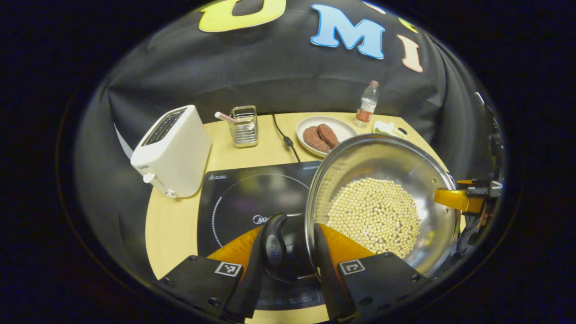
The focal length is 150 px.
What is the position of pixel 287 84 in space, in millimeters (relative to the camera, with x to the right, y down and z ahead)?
(-1, -281, 387)

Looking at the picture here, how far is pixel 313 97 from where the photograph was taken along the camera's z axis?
0.425 meters

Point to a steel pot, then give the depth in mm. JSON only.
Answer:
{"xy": [382, 162], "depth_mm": 201}

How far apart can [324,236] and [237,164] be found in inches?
8.15

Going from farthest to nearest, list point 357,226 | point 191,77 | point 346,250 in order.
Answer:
point 191,77 → point 357,226 → point 346,250

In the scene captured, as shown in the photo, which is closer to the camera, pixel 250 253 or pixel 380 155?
pixel 250 253

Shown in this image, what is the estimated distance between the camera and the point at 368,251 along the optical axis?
0.250 feet

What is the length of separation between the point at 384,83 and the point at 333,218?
542 millimetres

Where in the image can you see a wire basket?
(244, 125)

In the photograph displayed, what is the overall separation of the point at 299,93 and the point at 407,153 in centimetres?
37.3

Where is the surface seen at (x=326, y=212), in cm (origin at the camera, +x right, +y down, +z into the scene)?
(4.9, 6.9, 16.6)

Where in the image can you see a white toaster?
[173,151]

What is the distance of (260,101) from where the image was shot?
1.406ft

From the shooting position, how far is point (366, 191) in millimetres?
193

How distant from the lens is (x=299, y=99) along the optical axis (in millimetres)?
431

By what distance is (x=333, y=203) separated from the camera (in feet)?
0.581

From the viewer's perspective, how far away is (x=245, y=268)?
0.069 m

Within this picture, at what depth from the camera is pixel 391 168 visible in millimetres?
202

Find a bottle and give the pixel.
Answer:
(366, 104)

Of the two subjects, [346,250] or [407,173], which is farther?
[407,173]

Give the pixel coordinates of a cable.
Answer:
(285,140)

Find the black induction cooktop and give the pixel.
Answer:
(243, 198)

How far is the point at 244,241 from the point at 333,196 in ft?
0.411
